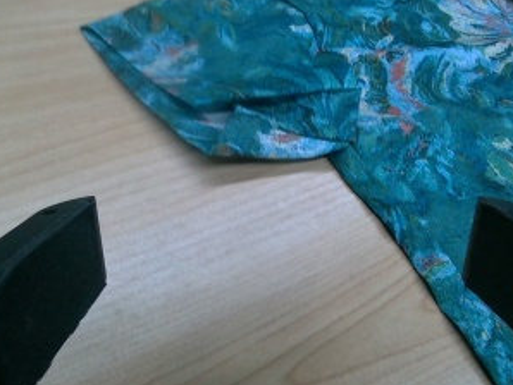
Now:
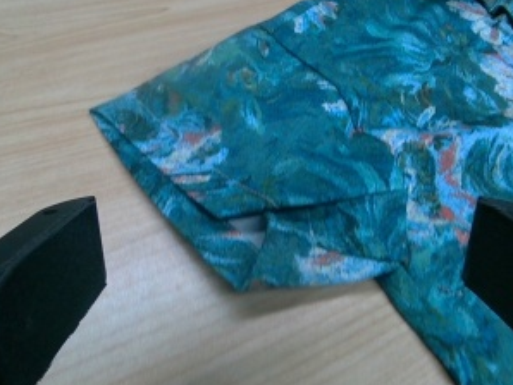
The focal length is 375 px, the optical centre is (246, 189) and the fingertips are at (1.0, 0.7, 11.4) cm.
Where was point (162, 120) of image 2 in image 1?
[146, 37]
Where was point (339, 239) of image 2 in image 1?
[298, 124]
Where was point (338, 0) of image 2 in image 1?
out of view
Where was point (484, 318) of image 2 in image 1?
[421, 190]
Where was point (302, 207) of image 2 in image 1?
[266, 101]
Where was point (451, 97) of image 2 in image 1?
[409, 28]
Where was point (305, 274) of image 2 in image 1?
[265, 146]
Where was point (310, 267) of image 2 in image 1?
[270, 142]
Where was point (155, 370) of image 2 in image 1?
[135, 219]
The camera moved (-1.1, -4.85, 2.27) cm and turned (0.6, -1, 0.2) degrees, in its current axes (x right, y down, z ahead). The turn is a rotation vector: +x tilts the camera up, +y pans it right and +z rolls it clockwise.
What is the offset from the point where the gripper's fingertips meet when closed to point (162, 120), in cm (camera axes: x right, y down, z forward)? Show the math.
Match in image 1: (146, 37)
Lens distortion: small
Corrected for the turn = (146, 37) rotated by (-0.6, 1, -0.2) degrees = (153, 43)
Disparity in y = 43 − 120 = -77 px
Pixels from centre = 43 − 189 = -146 px
Depth = (focal length × move down − pixels from centre × move ahead) ÷ disparity = (375 × (-4.85) − (-146) × 2.27) ÷ (-77) = (-1818.75 − (-331.42)) ÷ (-77) = -1487.33 ÷ (-77) = 19.3 cm
Right of the camera = (x − centre x) × depth ÷ focal length = (162 − 246) × 19.3 ÷ 375 = -4.3 cm
Down from the camera = (y − centre y) × depth ÷ focal length = (120 − 189) × 19.3 ÷ 375 = -3.6 cm
From the fingertips = (right, down, depth) − fingertips = (-4.3, -3.6, 19.3) − (1.0, 0.7, 11.4) = (-5.3, -4.3, 7.9) cm
Between the fingers? no
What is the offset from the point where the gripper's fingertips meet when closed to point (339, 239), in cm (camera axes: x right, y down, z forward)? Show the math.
Match in image 1: (298, 124)
Lens distortion: small
Corrected for the turn = (298, 124) rotated by (-0.6, 1, -0.2) degrees = (304, 128)
Disparity in y = 128 − 239 = -111 px
Pixels from centre = 128 − 189 = -61 px
Depth = (focal length × move down − pixels from centre × move ahead) ÷ disparity = (375 × (-4.85) − (-61) × 2.27) ÷ (-111) = (-1818.75 − (-138.47)) ÷ (-111) = -1680.28 ÷ (-111) = 15.1 cm
Right of the camera = (x − centre x) × depth ÷ focal length = (339 − 246) × 15.1 ÷ 375 = 3.7 cm
Down from the camera = (y − centre y) × depth ÷ focal length = (239 − 189) × 15.1 ÷ 375 = 2.0 cm
From the fingertips = (right, down, depth) − fingertips = (3.7, 2.0, 15.1) − (1.0, 0.7, 11.4) = (2.7, 1.3, 3.7) cm
Between the fingers? no
